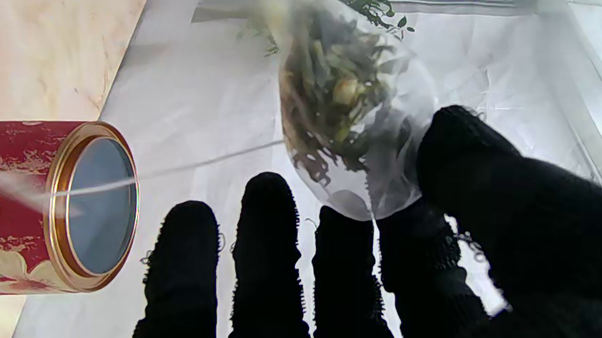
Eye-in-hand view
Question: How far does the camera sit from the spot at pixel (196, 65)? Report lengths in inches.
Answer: 27.3

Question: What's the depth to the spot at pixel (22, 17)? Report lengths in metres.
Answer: 0.462

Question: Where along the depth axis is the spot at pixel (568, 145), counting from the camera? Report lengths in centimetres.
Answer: 55.1

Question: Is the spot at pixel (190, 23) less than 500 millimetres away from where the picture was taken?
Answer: No.

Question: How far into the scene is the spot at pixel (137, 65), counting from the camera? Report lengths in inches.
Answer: 28.1

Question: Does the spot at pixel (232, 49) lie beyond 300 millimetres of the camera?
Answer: Yes.

